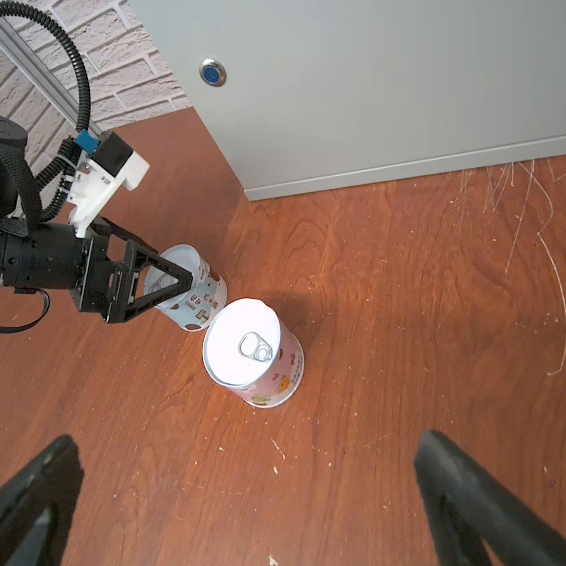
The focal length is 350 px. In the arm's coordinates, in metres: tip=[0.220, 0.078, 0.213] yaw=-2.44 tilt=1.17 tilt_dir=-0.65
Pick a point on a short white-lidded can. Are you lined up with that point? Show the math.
Short white-lidded can: pixel (252, 350)
Going straight down, the gripper lands at: (382, 499)
Error right in the picture: about -0.073 m
Error up in the picture: about 0.097 m
Picture right, in the arm's axes = (cos(yaw), sin(yaw)) = (cos(-2.44), sin(-2.44)) = (-0.764, -0.645)
Picture up, in the arm's axes = (-sin(yaw), cos(yaw)) = (0.645, -0.764)
Move = error right * picture right + error up * picture up = -0.073 * (-0.764, -0.645) + 0.097 * (0.645, -0.764) = (0.118, -0.027) m
Goal = tip + move = (0.220, 0.078) + (0.118, -0.027) = (0.338, 0.051) m
Length of the move = sqrt(0.118^2 + (-0.027)^2) = 0.121 m
Lined up (within 0.02 m)? 0.121 >= 0.02, so no
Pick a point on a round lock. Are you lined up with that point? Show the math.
Round lock: pixel (211, 71)
Going straight down, the gripper lands at: (382, 499)
Error right in the picture: about -0.056 m
Error up in the picture: about 0.321 m
Picture right, in the arm's axes = (cos(yaw), sin(yaw)) = (cos(-2.44), sin(-2.44)) = (-0.764, -0.645)
Picture up, in the arm's axes = (-sin(yaw), cos(yaw)) = (0.645, -0.764)
Move = error right * picture right + error up * picture up = -0.056 * (-0.764, -0.645) + 0.321 * (0.645, -0.764) = (0.250, -0.209) m
Goal = tip + move = (0.220, 0.078) + (0.250, -0.209) = (0.470, -0.131) m
Length of the move = sqrt(0.250^2 + (-0.209)^2) = 0.326 m
Lined up (within 0.02 m)? 0.326 >= 0.02, so no
